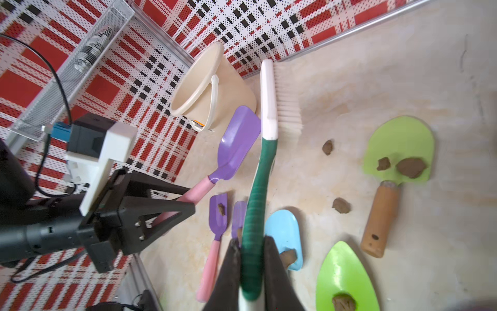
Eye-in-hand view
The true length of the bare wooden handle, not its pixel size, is 3.6 in.
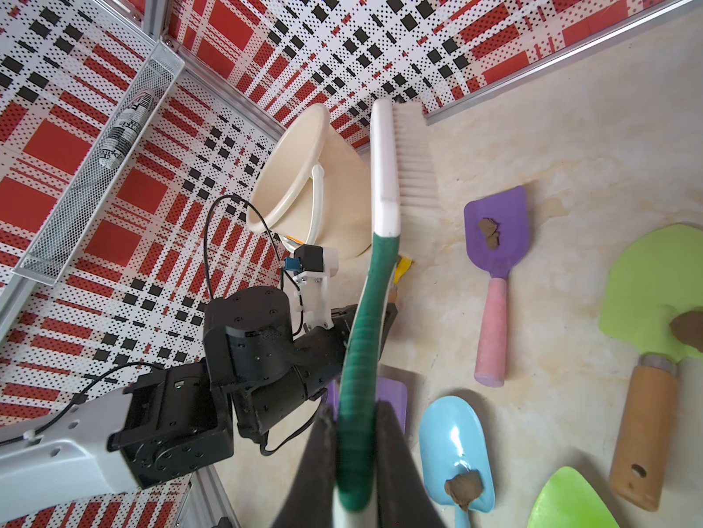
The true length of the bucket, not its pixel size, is 9.7 in.
